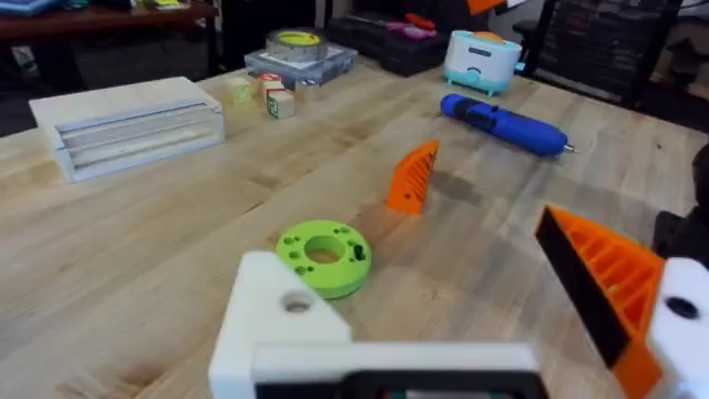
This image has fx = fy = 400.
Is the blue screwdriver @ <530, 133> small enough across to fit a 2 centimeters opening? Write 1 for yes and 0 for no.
0
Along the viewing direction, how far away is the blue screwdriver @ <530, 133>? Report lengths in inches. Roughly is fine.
24 inches
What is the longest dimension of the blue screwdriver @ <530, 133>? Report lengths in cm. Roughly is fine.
23 centimeters
